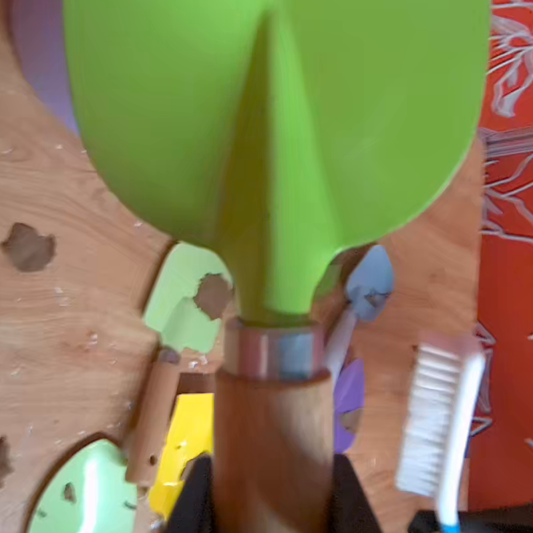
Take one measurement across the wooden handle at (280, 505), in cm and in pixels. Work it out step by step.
Real size ≈ 1.9 cm
Edge pixels: (213, 504), (329, 507)
Size in pixels = √((329 − 213)² + (507 − 504)²) = 116 px
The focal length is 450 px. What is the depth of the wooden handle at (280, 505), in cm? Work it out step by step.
Depth = focal length × real size ÷ size in pixels = 450 × 1.9 ÷ 116 = 7.4 cm
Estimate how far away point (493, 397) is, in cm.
83.0
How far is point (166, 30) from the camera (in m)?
0.079
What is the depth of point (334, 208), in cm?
8.3
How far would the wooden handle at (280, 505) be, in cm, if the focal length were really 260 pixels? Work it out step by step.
Depth = focal length × real size ÷ size in pixels = 260 × 1.9 ÷ 116 = 4.3 cm
